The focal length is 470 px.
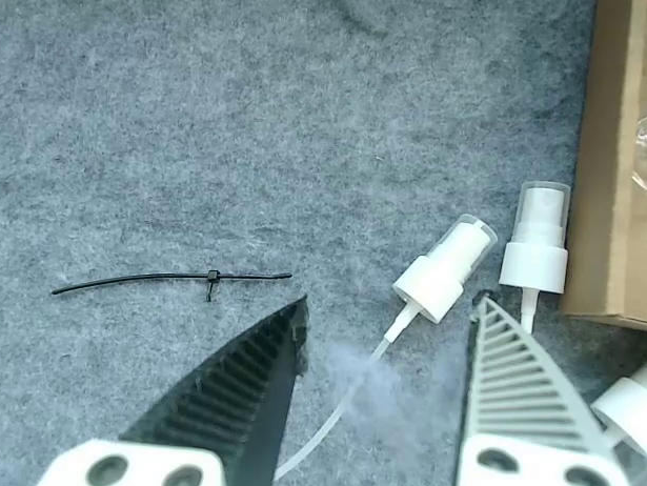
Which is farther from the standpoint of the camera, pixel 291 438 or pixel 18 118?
pixel 18 118

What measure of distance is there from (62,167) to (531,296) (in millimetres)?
215

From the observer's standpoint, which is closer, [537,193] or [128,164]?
[537,193]

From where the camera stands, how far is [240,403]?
0.10 m

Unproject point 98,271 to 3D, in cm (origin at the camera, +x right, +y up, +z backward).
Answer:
(-10.2, -1.3, -21.6)

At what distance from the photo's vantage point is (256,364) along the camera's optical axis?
0.11 metres

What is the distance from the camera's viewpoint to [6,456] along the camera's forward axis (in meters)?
0.21

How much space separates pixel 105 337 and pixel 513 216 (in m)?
0.18

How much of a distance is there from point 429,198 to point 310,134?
0.06 m

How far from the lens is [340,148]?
8.27 inches

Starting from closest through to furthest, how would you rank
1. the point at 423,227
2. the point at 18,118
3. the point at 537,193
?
the point at 537,193
the point at 423,227
the point at 18,118

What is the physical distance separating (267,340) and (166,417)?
34mm

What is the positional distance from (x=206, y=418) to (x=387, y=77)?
17.0cm

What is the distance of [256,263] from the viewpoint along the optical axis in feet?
0.68

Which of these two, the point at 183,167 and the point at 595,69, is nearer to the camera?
the point at 595,69

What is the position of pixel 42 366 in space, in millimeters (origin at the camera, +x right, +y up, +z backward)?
(-126, -56, -214)

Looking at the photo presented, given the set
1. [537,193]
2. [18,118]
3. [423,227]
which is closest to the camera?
[537,193]

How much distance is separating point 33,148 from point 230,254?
11.2cm

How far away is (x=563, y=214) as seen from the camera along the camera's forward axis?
180 millimetres

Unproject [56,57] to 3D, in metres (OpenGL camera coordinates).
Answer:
(-0.131, 0.091, -0.233)

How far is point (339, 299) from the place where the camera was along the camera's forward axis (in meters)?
0.20

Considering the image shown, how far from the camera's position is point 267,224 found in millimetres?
210

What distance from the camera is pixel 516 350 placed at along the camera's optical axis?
104mm
